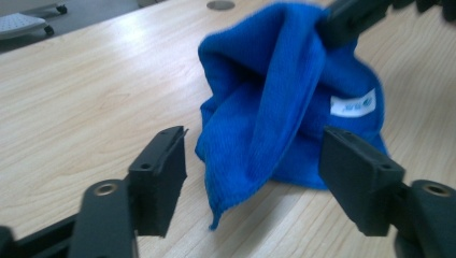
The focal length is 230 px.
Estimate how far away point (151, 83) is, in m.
0.256
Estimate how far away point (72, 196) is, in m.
0.168
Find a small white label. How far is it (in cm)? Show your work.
Pixel: (352, 108)
Endpoints: (331, 108), (375, 101)
Apparent size = √((375 - 331)² + (108 - 101)²) = 45 px
Physical size ≈ 3.7 cm
Depth = focal length × physical size / apparent size = 230 × 3.7 / 45 = 18.9 cm
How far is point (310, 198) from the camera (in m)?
0.167
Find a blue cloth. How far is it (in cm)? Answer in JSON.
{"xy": [281, 80], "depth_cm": 13.0}
